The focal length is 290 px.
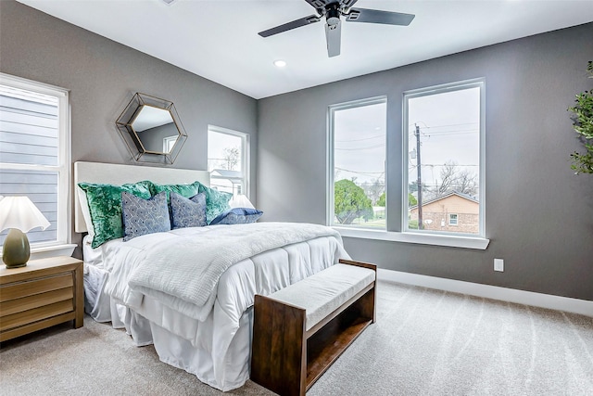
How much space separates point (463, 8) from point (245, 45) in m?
2.12

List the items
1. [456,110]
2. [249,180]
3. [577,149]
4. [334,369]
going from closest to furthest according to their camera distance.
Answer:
[334,369] → [577,149] → [456,110] → [249,180]

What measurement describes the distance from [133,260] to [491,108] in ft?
12.3

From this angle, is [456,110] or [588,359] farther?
[456,110]

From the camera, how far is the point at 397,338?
2.23 meters

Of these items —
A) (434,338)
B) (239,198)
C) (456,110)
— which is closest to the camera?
(434,338)

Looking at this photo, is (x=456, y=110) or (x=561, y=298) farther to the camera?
(x=456, y=110)

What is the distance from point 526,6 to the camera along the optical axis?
2.48 meters

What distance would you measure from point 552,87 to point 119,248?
427 centimetres

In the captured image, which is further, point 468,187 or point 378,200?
point 378,200

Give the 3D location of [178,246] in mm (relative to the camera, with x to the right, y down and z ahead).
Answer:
(-764, 312, 1865)

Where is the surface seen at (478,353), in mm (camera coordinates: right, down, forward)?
(1282, 1096, 2031)

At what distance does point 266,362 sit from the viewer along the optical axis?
1.66m

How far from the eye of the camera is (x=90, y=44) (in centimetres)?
288

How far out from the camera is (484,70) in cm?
316

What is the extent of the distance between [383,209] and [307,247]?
72.4 inches

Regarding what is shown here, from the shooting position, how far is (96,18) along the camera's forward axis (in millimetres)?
2670

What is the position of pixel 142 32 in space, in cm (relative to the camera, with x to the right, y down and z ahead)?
(-156, -167, 292)

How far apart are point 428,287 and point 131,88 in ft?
13.5

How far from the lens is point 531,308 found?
2.84 meters

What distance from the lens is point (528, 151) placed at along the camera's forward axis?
9.69 feet

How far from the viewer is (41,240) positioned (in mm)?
2625

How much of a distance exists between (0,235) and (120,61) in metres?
2.01
